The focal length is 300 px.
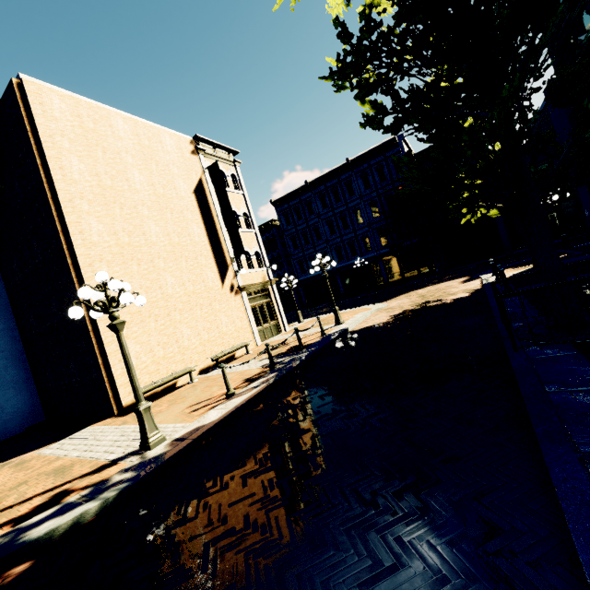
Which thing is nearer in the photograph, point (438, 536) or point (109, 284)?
point (438, 536)

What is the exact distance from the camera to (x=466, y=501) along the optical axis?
8.74ft

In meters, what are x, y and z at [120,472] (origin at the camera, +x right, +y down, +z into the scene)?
(-3.08, 3.13, 5.20)

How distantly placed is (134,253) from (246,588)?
38.0 ft

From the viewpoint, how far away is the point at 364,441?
162 inches

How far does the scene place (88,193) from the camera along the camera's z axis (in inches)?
422

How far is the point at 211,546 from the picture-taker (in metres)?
3.06

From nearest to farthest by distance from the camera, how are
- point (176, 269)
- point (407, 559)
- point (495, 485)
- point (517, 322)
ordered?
point (407, 559)
point (495, 485)
point (517, 322)
point (176, 269)

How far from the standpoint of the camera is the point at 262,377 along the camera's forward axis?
29.0ft

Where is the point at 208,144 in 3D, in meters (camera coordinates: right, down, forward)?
(-4.96, -8.68, 16.98)

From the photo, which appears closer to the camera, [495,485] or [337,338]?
[495,485]

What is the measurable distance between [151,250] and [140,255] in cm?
59

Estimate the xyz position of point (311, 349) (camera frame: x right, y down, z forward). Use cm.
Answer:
(58, 199, 1069)

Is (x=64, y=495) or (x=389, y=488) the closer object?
(x=389, y=488)

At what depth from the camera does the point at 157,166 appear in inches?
534

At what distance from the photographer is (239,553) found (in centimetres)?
286

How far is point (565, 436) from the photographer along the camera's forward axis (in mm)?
2865

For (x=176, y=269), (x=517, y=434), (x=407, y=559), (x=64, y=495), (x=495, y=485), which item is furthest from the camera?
(x=176, y=269)

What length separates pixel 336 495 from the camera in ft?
10.6

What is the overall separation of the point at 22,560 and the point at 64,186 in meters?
10.5

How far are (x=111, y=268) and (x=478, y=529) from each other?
39.3 feet

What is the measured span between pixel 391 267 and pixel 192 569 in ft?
97.9

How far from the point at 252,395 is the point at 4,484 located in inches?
224
